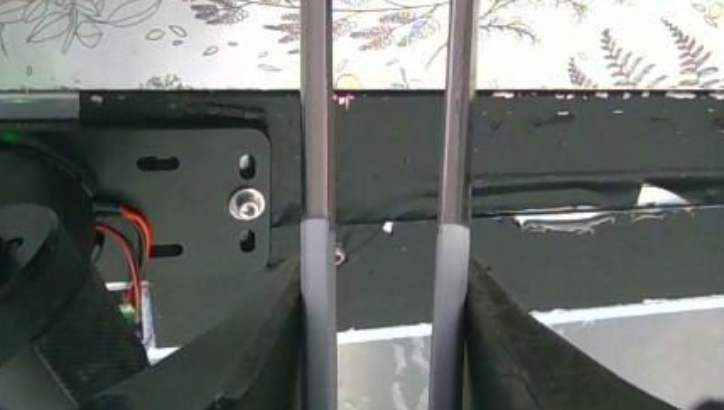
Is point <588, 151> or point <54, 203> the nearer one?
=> point <54, 203>
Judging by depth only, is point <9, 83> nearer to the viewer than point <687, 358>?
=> Yes
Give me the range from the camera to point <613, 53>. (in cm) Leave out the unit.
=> 32
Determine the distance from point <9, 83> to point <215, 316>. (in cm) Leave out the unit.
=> 13
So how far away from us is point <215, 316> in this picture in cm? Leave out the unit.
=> 34
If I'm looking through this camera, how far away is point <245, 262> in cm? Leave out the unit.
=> 32
